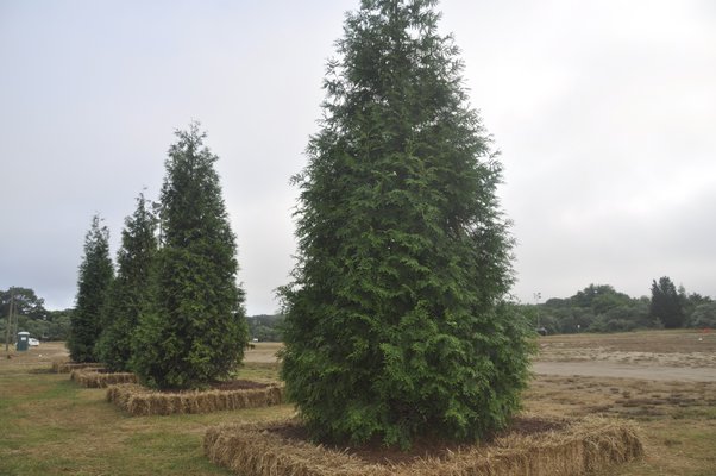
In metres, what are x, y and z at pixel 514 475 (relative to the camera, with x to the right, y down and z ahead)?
(1.77, 2.69, 5.56)

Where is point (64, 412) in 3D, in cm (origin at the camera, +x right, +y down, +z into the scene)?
(-762, 453, 1275)

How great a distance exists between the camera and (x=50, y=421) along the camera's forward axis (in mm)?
11297

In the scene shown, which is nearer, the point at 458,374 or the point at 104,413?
the point at 458,374

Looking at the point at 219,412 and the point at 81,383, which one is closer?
the point at 219,412

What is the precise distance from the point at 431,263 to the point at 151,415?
28.8ft

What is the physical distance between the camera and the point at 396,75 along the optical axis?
7359 mm

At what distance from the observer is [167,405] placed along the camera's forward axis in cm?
1183

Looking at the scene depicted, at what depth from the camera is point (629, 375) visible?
2148 centimetres

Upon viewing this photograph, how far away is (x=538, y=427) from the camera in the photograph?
7.29 meters

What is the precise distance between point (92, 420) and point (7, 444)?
2.66 m

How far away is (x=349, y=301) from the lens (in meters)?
6.46

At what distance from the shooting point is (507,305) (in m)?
7.00

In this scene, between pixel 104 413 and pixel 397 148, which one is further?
pixel 104 413

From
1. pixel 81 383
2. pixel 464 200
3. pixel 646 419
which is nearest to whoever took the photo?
pixel 464 200

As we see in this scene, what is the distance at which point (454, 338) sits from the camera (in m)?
5.98

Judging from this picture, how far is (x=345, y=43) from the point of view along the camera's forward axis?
780 cm

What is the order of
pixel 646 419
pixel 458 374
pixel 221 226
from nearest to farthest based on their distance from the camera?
pixel 458 374
pixel 646 419
pixel 221 226

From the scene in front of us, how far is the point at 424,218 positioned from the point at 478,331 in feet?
5.60

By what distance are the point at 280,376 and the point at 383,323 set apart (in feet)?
7.01

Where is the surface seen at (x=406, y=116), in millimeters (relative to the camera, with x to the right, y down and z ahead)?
(699, -1770, 7121)

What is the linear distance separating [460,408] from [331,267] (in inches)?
95.8

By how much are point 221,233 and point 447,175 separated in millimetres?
9526
